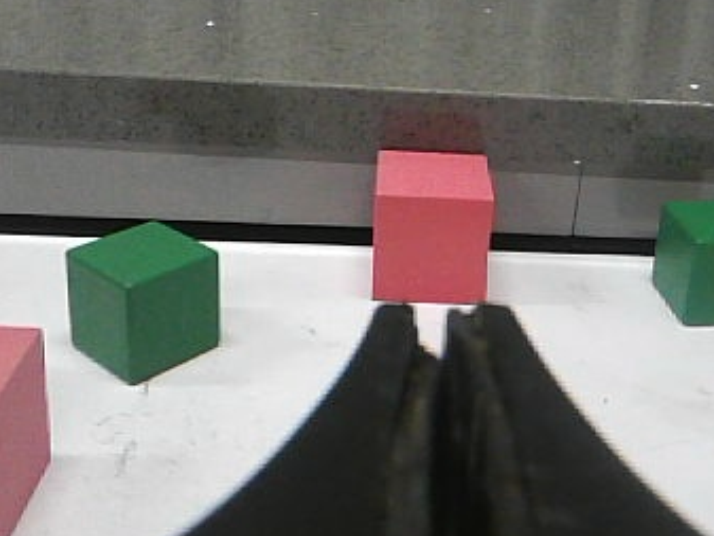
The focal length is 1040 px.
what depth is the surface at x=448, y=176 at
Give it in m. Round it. 0.54
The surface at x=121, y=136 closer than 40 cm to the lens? no
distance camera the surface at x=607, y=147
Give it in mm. 571
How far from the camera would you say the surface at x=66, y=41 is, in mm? 614
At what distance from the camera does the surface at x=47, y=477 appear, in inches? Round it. 17
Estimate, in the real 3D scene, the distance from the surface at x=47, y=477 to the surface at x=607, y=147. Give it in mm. 329
